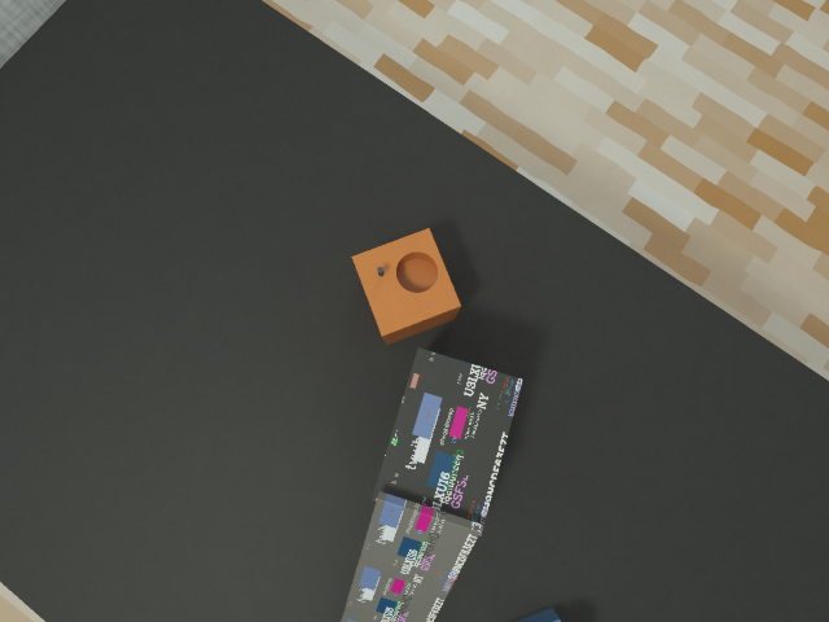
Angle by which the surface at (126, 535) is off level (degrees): 0
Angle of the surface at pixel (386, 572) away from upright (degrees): 48
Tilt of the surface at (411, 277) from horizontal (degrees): 0
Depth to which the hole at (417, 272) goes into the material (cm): 2
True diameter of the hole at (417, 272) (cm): 3
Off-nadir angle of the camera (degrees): 9
